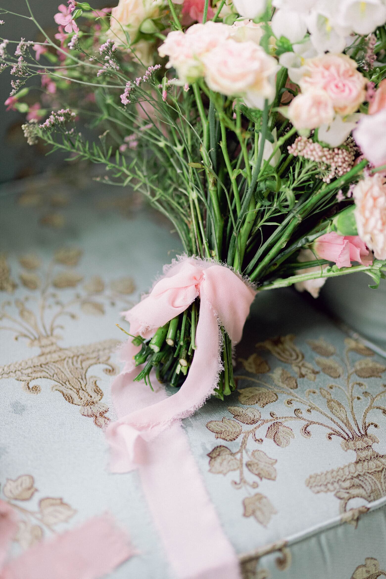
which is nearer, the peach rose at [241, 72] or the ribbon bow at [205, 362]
The peach rose.
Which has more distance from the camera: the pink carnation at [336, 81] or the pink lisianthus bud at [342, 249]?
The pink lisianthus bud.
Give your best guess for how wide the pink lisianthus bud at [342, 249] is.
2.7 cm.
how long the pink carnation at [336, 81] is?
4.8 cm.
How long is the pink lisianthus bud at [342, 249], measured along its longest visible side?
4.9 cm.
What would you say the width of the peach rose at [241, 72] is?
5.1 cm.
